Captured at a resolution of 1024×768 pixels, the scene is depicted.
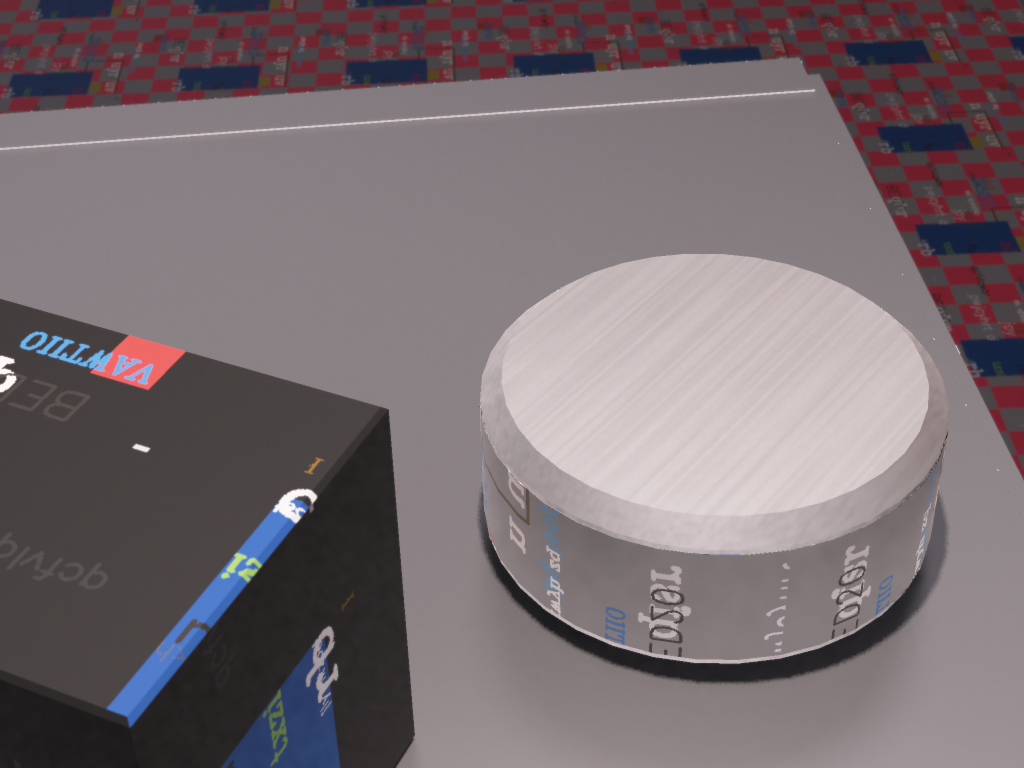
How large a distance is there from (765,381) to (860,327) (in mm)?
25

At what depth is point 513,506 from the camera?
1.046ft

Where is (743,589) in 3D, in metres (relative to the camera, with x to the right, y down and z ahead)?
(0.039, 0.034, 0.302)

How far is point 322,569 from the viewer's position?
10.05 inches

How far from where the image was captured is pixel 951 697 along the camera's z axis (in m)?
0.312

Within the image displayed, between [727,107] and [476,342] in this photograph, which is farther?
[727,107]

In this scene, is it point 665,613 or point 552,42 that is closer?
point 665,613

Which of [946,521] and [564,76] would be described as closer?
[946,521]

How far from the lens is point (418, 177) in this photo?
449 mm

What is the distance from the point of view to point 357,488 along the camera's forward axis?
259mm

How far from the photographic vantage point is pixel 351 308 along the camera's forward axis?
1.331 feet

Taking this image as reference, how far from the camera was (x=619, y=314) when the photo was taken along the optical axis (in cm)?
34.3

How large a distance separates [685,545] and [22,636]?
11.5 centimetres

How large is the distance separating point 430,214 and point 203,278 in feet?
0.188

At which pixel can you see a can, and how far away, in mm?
(711, 457), 309 mm

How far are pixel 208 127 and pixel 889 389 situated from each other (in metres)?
0.218

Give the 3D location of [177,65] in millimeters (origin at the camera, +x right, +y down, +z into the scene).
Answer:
(-541, -516, 2925)

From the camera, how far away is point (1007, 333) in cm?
231.4
